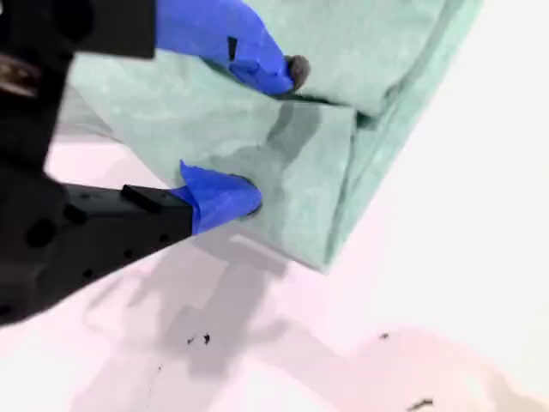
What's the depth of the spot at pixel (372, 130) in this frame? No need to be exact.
Approximately 5 inches.
